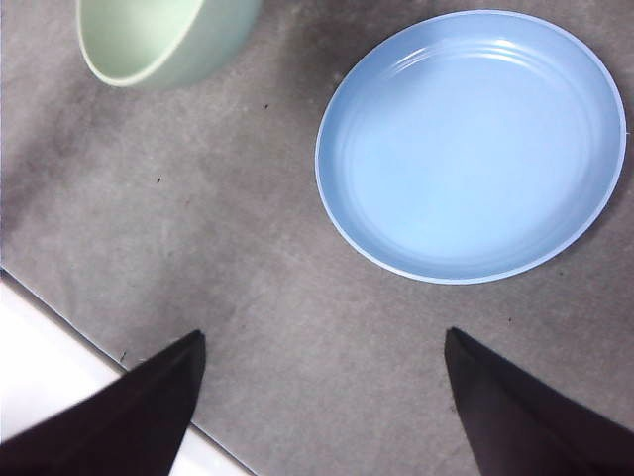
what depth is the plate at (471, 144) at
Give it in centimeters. 32.4 centimeters.
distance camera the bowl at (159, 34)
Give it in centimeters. 30.0 centimeters.
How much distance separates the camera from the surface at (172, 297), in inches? 14.9 inches.
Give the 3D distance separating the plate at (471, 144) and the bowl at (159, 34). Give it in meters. 0.228 meters.
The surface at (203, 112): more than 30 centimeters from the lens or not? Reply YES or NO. YES.
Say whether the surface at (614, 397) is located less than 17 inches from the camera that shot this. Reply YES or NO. YES.
